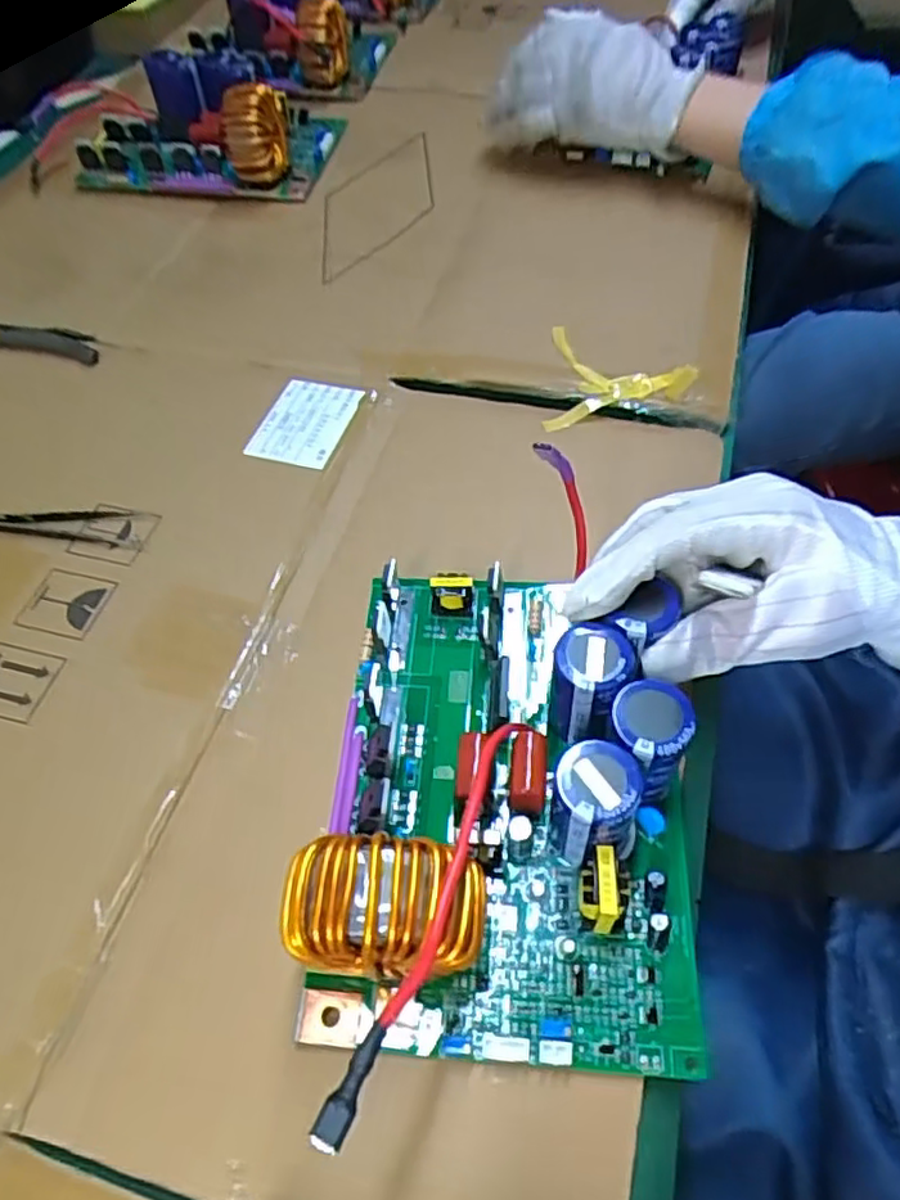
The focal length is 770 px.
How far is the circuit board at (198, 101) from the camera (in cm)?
63.7
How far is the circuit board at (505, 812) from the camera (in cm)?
28.0
